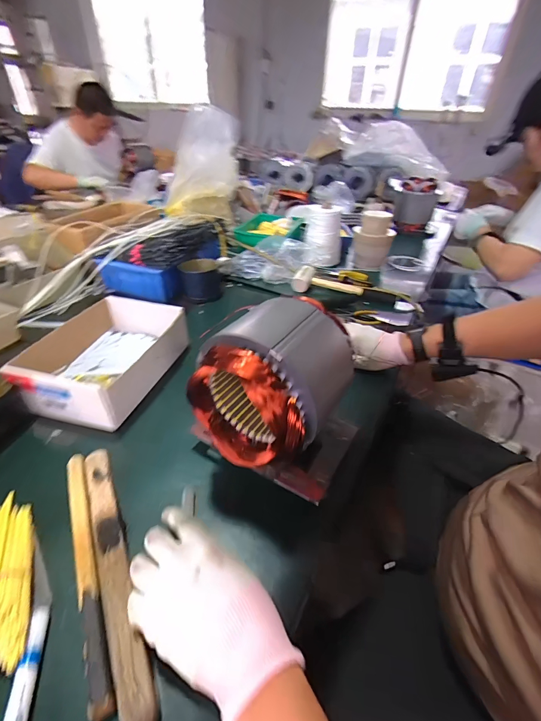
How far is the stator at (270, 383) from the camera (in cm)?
39.0
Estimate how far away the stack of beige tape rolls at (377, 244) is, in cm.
98.7
